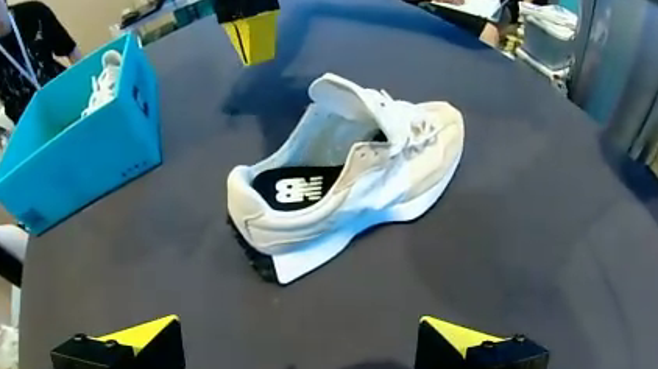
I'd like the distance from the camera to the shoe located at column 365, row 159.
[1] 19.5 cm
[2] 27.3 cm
2

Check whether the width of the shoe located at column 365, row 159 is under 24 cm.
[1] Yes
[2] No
1

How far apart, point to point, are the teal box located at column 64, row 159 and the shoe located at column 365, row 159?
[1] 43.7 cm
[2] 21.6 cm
1

